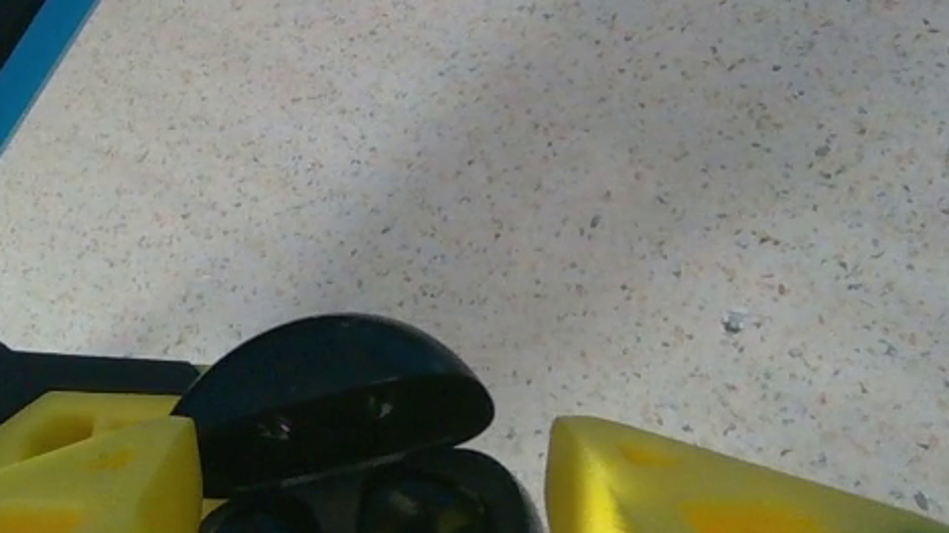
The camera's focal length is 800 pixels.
[request] How distant is the charging case near <341, 400> from the gripper fingertips?
[reply] 0.008 m
